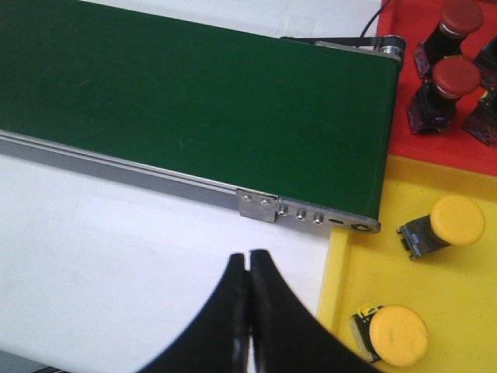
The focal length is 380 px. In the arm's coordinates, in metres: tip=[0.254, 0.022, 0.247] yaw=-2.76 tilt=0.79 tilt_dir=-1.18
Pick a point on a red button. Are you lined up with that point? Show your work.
Red button: at (461, 15)
Going straight down, the gripper lands at: (257, 330)
Gap right in the picture ≈ 0.191 m
Gap up in the picture ≈ 0.255 m
Picture right, in the arm's axes = (cos(yaw), sin(yaw)) = (cos(-2.76), sin(-2.76)) = (-0.928, -0.372)
Picture up, in the arm's axes = (-sin(yaw), cos(yaw)) = (0.372, -0.928)
Move = gap right · picture right + gap up · picture up = 0.191 · (-0.928, -0.372) + 0.255 · (0.372, -0.928) = (-0.082, -0.308) m
Goal = tip + move = (0.254, 0.022) + (-0.082, -0.308) = (0.172, -0.286) m
Distance to move = √((-0.082)² + (-0.308)²) = 0.319 m
Lined up (within 0.02 m)? 0.319 ≥ 0.02, so no
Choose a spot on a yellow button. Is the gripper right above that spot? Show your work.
Yellow button: at (397, 329)
Going straight down, the gripper lands at: (257, 330)
Gap right in the picture ≈ 0.092 m
Gap up in the picture ≈ -0.006 m
Picture right, in the arm's axes = (cos(yaw), sin(yaw)) = (cos(-2.76), sin(-2.76)) = (-0.928, -0.372)
Picture up, in the arm's axes = (-sin(yaw), cos(yaw)) = (0.372, -0.928)
Move = gap right · picture right + gap up · picture up = 0.092 · (-0.928, -0.372) + (-0.006) · (0.372, -0.928) = (-0.088, -0.029) m
Goal = tip + move = (0.254, 0.022) + (-0.088, -0.029) = (0.166, -0.007) m
Distance to move = √((-0.088)² + (-0.029)²) = 0.093 m
Lined up (within 0.02 m)? 0.093 ≥ 0.02, so no
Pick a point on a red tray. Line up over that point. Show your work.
Red tray: at (411, 19)
Going straight down, the gripper lands at: (257, 330)
Gap right in the picture ≈ 0.187 m
Gap up in the picture ≈ 0.328 m
Picture right, in the arm's axes = (cos(yaw), sin(yaw)) = (cos(-2.76), sin(-2.76)) = (-0.928, -0.372)
Picture up, in the arm's axes = (-sin(yaw), cos(yaw)) = (0.372, -0.928)
Move = gap right · picture right + gap up · picture up = 0.187 · (-0.928, -0.372) + 0.328 · (0.372, -0.928) = (-0.052, -0.374) m
Goal = tip + move = (0.254, 0.022) + (-0.052, -0.374) = (0.202, -0.352) m
Distance to move = √((-0.052)² + (-0.374)²) = 0.378 m
Lined up before the move (within 0.02 m)? 0.378 ≥ 0.02, so no
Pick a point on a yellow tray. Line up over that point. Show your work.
Yellow tray: at (449, 285)
Going straight down, the gripper lands at: (257, 330)
Gap right in the picture ≈ 0.166 m
Gap up in the picture ≈ 0.033 m
Picture right, in the arm's axes = (cos(yaw), sin(yaw)) = (cos(-2.76), sin(-2.76)) = (-0.928, -0.372)
Picture up, in the arm's axes = (-sin(yaw), cos(yaw)) = (0.372, -0.928)
Move = gap right · picture right + gap up · picture up = 0.166 · (-0.928, -0.372) + 0.033 · (0.372, -0.928) = (-0.142, -0.092) m
Goal = tip + move = (0.254, 0.022) + (-0.142, -0.092) = (0.112, -0.070) m
Distance to move = √((-0.142)² + (-0.092)²) = 0.169 m
Lined up before the move (within 0.02 m)? 0.169 ≥ 0.02, so no
